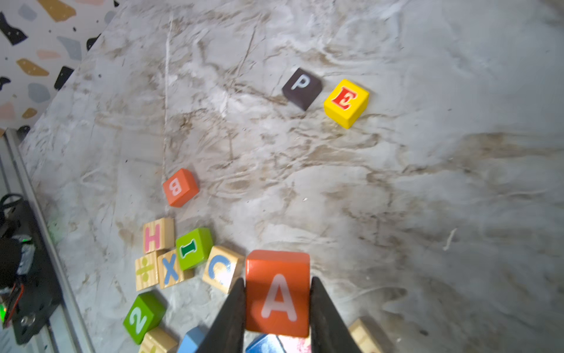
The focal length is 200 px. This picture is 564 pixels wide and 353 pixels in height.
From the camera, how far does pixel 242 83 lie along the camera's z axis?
24.3 cm

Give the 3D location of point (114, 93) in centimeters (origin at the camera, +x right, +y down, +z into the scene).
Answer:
(-26.9, -12.6, 32.5)

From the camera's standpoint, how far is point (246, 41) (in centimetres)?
25.9

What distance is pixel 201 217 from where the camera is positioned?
0.215 metres

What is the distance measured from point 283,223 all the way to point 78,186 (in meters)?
0.326

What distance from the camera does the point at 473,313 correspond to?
0.131m

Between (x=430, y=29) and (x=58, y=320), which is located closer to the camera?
(x=430, y=29)

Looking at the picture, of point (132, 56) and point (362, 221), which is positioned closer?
point (362, 221)

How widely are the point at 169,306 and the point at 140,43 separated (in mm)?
380

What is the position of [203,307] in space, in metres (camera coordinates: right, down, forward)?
(-0.072, 0.119, 0.191)

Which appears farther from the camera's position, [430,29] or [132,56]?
[132,56]

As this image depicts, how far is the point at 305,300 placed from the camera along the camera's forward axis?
0.084 meters

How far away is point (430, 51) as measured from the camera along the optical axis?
18.2 cm

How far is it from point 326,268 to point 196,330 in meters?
0.132

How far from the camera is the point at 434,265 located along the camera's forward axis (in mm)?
144

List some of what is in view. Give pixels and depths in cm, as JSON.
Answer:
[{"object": "block", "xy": [277, 293], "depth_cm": 8.5}]

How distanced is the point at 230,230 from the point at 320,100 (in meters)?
0.155

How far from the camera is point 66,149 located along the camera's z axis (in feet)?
1.084
